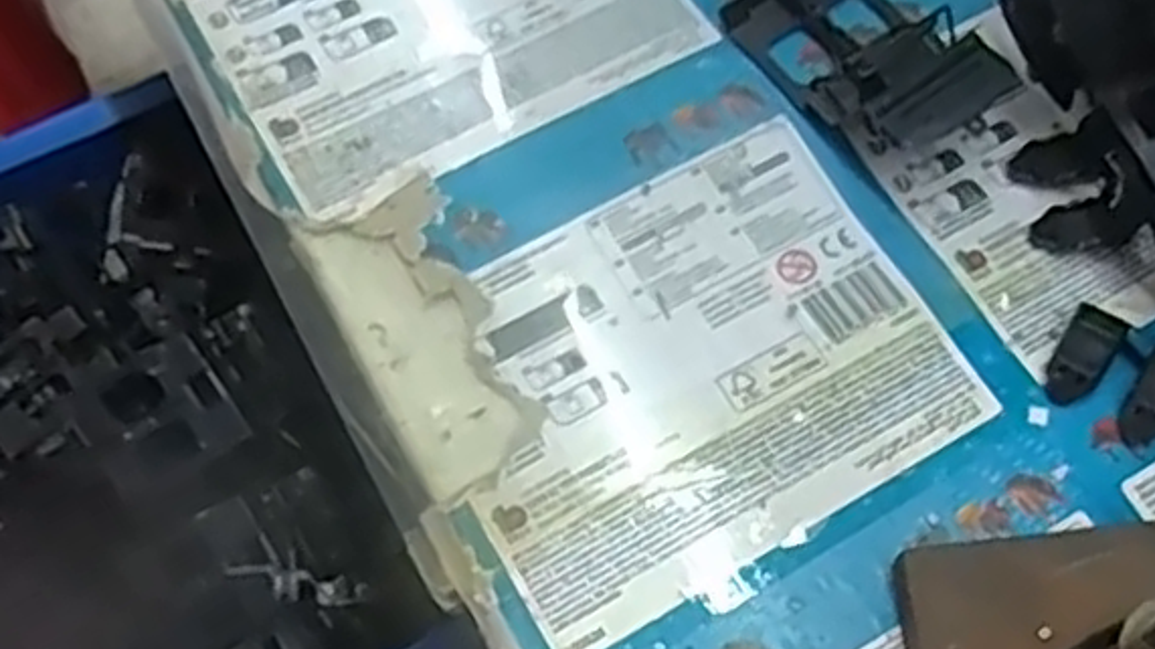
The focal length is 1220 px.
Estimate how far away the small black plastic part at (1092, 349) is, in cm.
32.6
